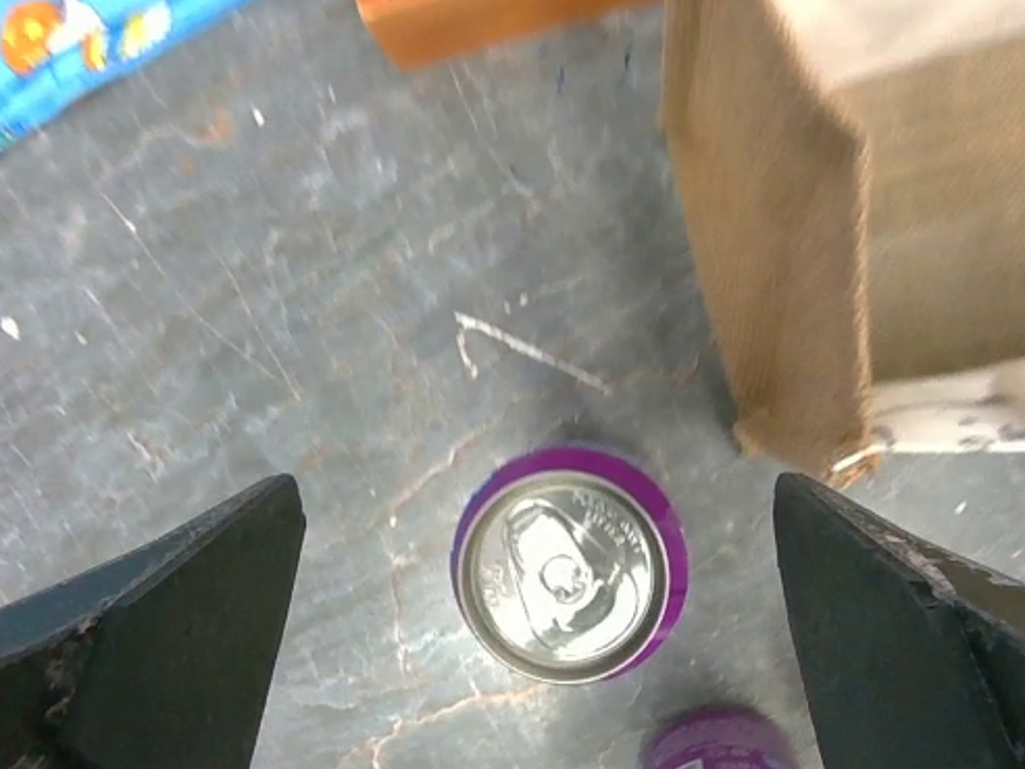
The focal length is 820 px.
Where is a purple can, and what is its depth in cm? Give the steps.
Location: (567, 557)
Edges: (569, 444), (569, 682)
Apparent size = 682 − 444 = 238 px
True size ≈ 6.1 cm
Distance from the camera = focal length × true size / apparent size = 820 × 6.1 / 238 = 21.0 cm
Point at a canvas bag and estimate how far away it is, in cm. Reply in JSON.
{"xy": [934, 113], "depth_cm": 30.6}
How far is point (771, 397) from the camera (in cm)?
27.0
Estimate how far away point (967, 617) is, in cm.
8.3
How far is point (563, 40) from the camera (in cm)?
32.6
